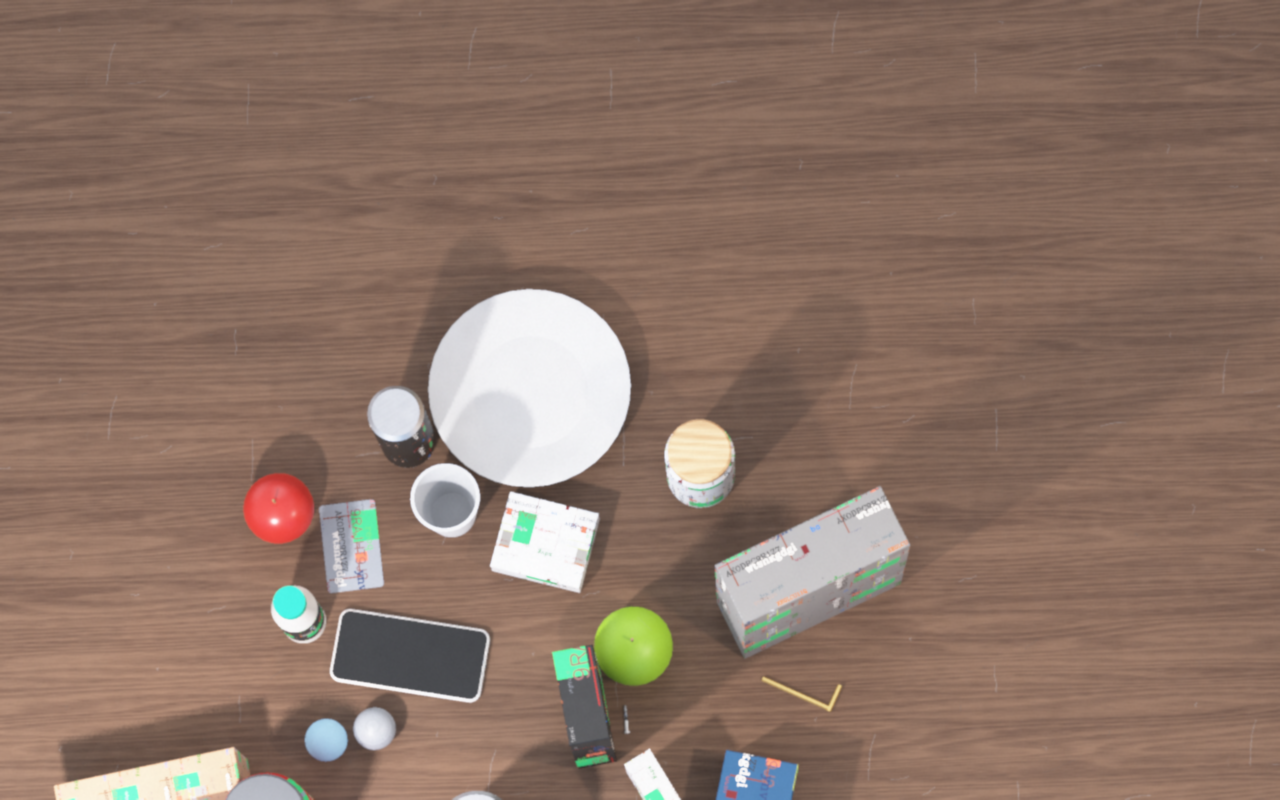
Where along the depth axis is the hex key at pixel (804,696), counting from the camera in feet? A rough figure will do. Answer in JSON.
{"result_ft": 11}
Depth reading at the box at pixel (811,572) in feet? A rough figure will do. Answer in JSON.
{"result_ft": 11}
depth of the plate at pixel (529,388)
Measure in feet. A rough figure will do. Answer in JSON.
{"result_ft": 11}
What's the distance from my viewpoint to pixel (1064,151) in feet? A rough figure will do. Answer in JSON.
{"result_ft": 12}
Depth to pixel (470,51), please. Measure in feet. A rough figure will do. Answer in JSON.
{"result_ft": 12}
